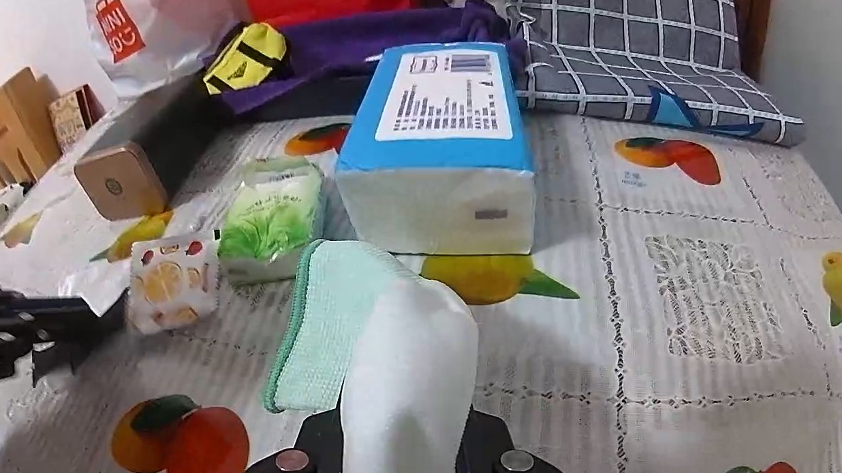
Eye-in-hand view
Q: If you crop this photo a little at a time from the top edge, which of the green tissue pack at x=274, y=220 or the yellow pouch gets cut off first?
A: The yellow pouch.
Q: If we want the yellow pouch and the blue tissue pack at x=441, y=152 less likely to touch, which way should the blue tissue pack at x=441, y=152 be nudged sideways in the picture, right or left?
A: Right.
